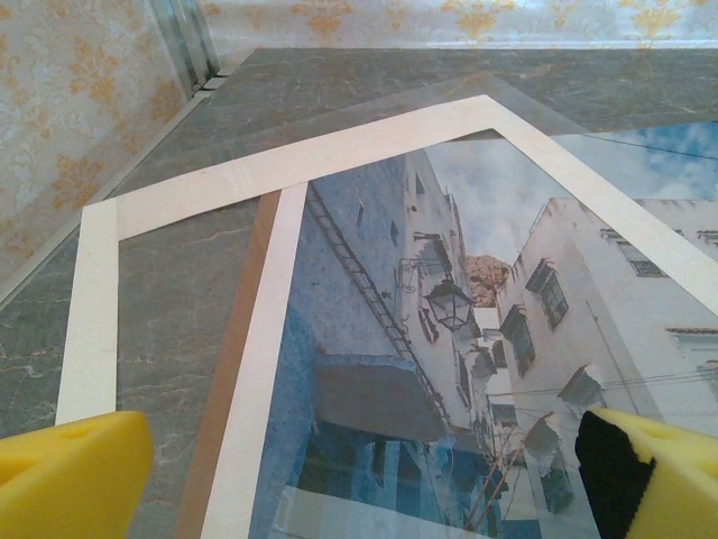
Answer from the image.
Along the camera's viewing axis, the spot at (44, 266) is 258 millimetres out.
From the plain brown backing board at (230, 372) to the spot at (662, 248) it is 216 millimetres.
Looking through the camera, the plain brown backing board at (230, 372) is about 196 millimetres away.
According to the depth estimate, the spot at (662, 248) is 217 millimetres from the camera.
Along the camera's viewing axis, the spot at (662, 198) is 242 millimetres out.
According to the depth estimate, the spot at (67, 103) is 351 millimetres from the camera.
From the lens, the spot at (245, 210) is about 274 millimetres away.
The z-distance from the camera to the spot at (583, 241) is 226 millimetres.
